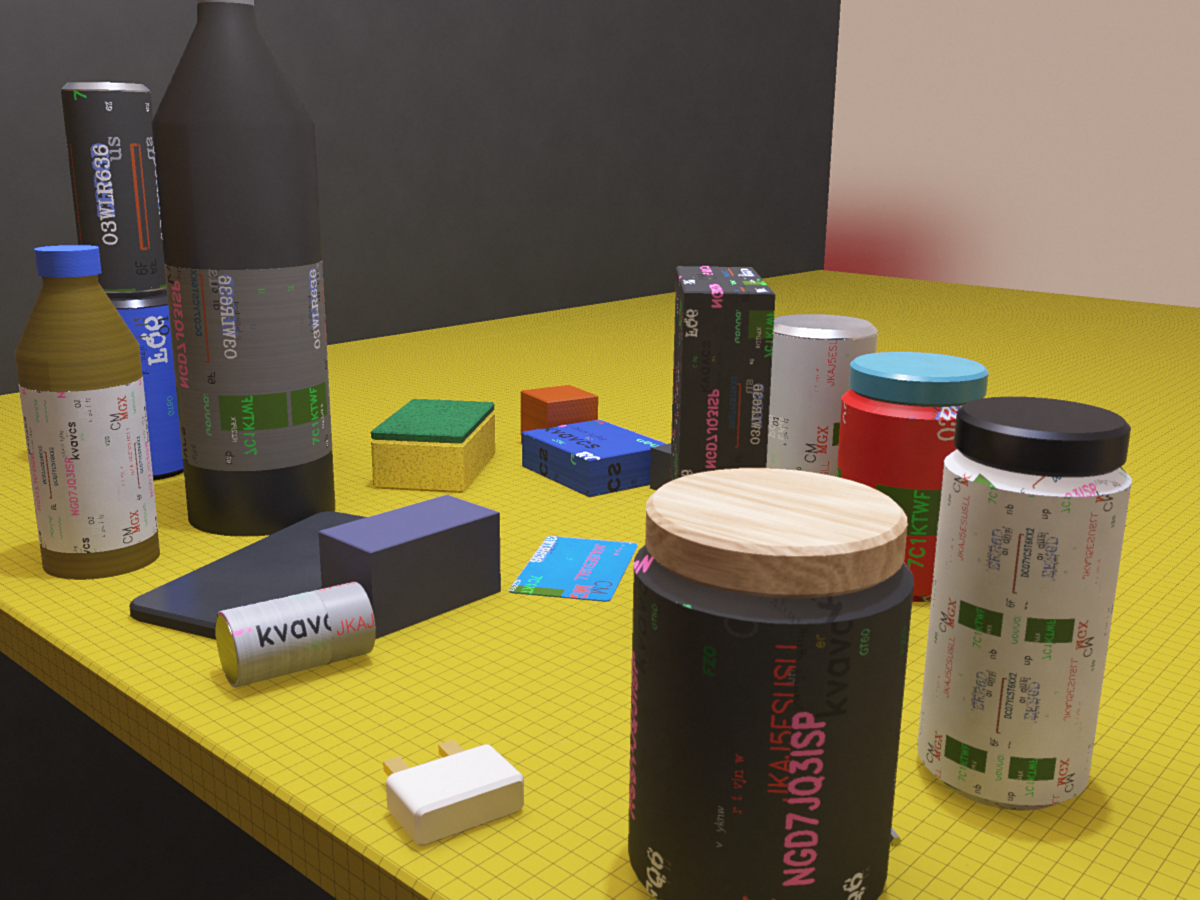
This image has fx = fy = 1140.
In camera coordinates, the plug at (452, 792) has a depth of 15.1 inches.
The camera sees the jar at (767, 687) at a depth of 12.1 inches.
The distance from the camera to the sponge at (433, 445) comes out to 29.2 inches.
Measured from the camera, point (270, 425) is 25.6 inches away.
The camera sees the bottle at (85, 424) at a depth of 22.8 inches.
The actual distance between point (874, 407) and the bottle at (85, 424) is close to 15.7 inches.
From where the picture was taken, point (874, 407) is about 22.2 inches away.
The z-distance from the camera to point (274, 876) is 52.6 inches.
